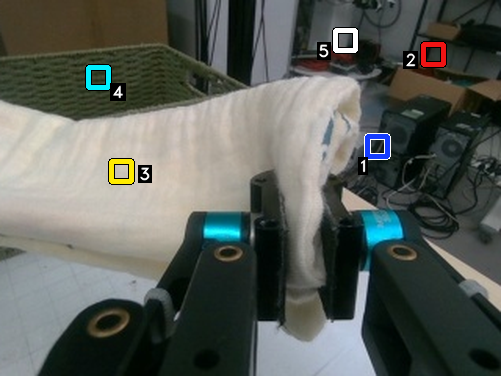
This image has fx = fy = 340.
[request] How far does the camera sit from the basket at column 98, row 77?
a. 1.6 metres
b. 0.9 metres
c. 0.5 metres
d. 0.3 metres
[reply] c
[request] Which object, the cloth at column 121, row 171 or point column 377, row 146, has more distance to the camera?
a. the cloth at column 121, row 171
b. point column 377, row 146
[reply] b
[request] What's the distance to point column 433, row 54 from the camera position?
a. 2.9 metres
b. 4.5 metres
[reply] a
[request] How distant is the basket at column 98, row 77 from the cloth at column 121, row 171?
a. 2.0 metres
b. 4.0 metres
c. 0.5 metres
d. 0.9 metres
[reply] c
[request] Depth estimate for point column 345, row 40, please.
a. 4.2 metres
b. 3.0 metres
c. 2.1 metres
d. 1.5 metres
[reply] b
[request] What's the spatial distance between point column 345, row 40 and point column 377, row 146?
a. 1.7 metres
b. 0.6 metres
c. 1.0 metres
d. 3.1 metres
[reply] a
